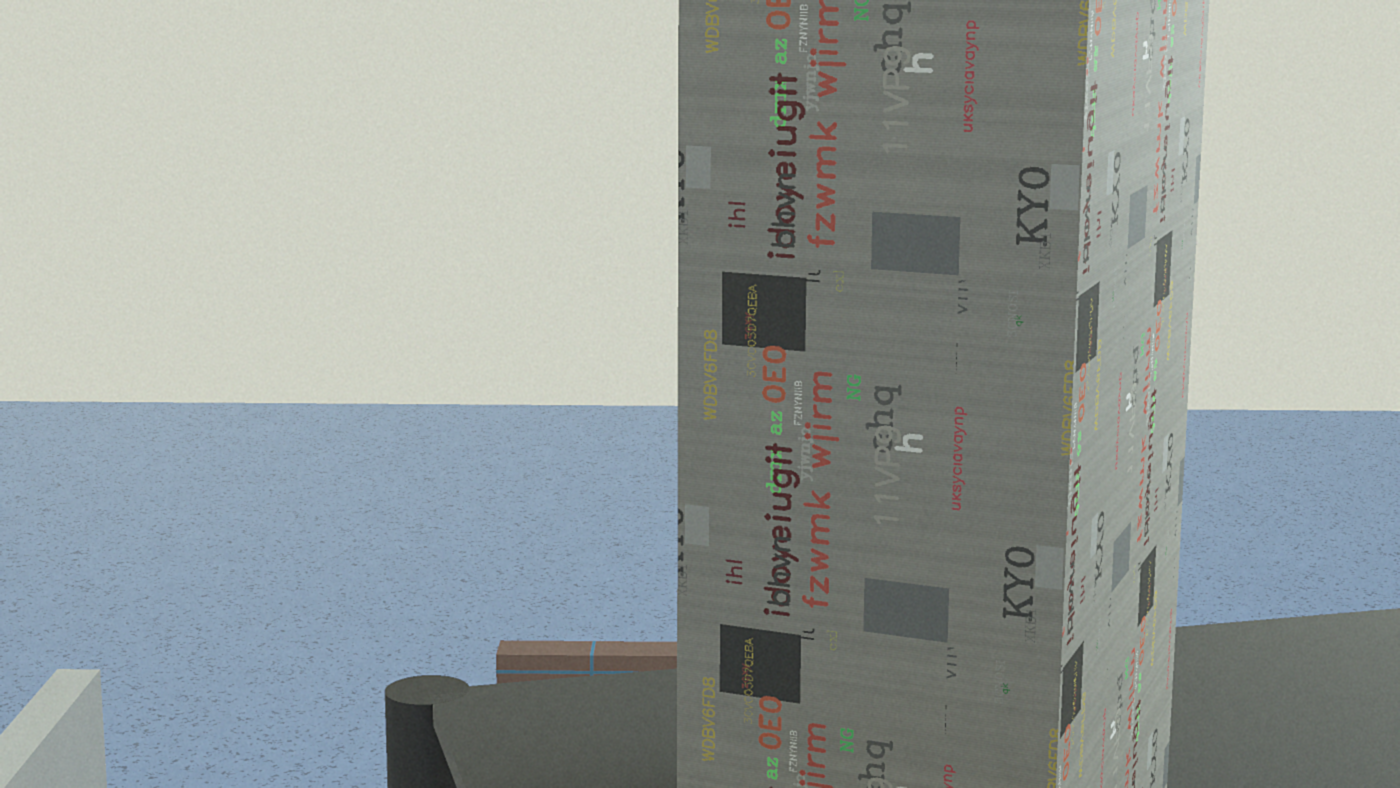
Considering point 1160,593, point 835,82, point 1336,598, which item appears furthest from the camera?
point 1336,598

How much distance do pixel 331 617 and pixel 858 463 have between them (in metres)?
3.178

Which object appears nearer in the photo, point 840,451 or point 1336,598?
point 840,451

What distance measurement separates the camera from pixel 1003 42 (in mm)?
329

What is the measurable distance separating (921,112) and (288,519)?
3.746 m

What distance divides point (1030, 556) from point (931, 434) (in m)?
0.024

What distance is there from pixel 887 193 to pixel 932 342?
0.024 m

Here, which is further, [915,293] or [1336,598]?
[1336,598]

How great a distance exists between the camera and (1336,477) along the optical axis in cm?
430.7

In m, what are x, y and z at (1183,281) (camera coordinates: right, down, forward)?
(0.090, -0.021, 0.415)

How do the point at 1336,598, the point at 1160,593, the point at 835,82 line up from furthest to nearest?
the point at 1336,598, the point at 1160,593, the point at 835,82

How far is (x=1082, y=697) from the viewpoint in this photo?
0.363 metres

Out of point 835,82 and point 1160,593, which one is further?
point 1160,593

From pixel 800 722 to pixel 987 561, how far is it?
0.044 m

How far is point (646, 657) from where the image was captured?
3.316 ft

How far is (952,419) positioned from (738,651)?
5.6 centimetres

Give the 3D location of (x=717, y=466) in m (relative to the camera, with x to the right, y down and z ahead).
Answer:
(0.003, 0.012, 0.361)

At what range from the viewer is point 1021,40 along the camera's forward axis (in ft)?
1.075

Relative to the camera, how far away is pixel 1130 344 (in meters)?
0.373

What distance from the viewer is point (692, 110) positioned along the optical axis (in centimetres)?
35.0

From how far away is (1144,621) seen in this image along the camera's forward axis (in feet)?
1.340

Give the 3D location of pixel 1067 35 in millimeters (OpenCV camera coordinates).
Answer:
(54, -53, 325)

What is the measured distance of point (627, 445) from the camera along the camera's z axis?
4534 millimetres
